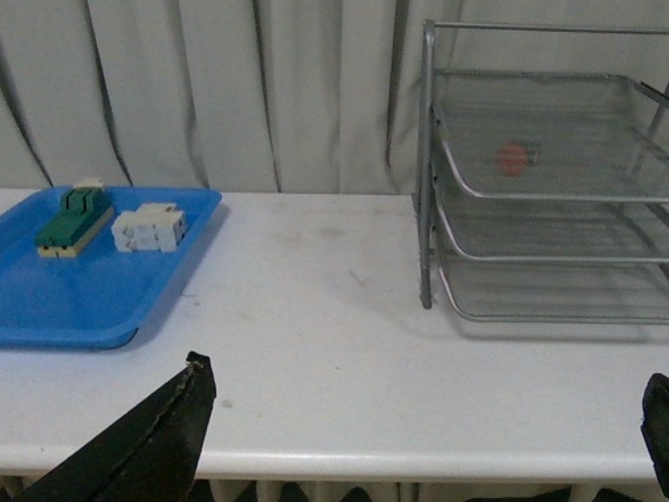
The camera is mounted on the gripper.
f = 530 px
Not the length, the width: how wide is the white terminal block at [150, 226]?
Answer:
8.4 centimeters.
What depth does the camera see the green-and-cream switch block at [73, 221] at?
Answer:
63.7 centimeters.
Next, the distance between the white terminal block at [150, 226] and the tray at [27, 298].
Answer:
14.7 centimeters.
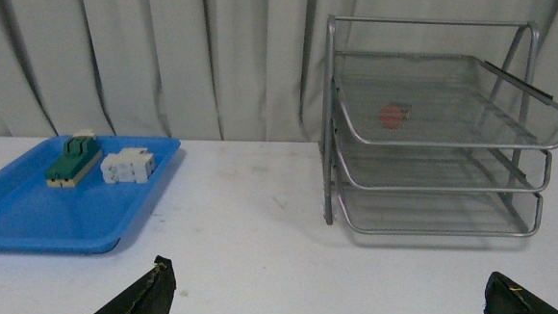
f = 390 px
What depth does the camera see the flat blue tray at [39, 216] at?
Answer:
56.0 centimeters.
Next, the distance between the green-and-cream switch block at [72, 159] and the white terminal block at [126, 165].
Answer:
10.4 centimeters.
